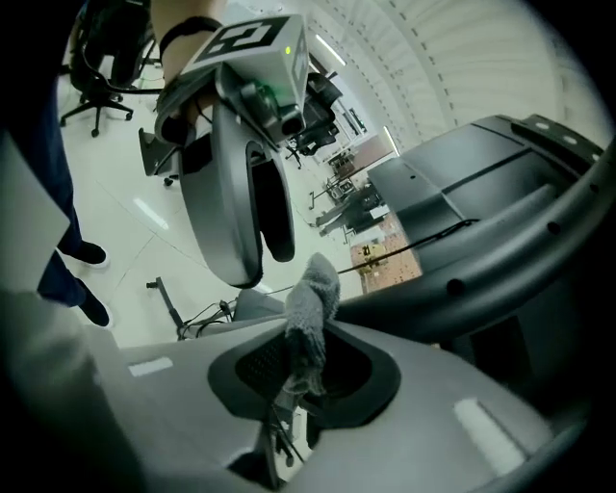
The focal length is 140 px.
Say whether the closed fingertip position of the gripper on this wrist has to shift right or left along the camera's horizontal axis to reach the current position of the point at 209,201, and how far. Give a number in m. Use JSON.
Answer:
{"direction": "left", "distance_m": 0.039}

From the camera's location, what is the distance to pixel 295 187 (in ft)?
8.284

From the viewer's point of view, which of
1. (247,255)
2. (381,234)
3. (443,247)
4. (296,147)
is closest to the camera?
(247,255)

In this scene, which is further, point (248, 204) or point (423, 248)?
point (423, 248)

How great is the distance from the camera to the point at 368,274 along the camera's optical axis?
333.5 cm

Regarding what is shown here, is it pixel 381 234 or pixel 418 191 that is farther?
pixel 381 234

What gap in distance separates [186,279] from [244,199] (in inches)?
37.88

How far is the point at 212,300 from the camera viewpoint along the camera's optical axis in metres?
0.772

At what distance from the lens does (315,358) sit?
83 mm

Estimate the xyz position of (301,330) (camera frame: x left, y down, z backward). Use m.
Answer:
(0.005, 0.053, -0.083)

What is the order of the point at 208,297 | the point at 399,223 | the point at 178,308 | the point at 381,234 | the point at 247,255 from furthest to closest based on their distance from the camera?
the point at 381,234, the point at 208,297, the point at 178,308, the point at 399,223, the point at 247,255

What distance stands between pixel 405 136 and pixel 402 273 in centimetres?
370.8

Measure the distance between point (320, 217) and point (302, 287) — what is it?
8.466ft

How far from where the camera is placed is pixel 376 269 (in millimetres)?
3255

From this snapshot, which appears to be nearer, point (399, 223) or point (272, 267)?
point (399, 223)

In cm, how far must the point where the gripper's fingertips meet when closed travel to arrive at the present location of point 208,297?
93.5

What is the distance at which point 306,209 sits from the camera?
251.4cm

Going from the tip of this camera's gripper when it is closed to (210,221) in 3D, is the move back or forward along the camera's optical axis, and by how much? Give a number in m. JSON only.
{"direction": "back", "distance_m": 0.045}

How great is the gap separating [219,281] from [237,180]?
1.018 meters

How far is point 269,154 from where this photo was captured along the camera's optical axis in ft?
0.370

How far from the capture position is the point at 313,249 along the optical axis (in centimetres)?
222.0

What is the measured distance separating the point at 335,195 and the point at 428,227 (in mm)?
4015

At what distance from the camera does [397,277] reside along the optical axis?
111.35 inches

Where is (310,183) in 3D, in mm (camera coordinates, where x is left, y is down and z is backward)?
(-29, -1427, -3148)

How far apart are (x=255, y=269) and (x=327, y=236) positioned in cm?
276.8

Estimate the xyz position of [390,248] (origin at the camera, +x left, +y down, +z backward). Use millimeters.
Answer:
(-1966, 66, -3255)

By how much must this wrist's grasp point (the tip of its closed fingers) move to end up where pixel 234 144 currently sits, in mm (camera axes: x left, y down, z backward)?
(31, -105, 46)
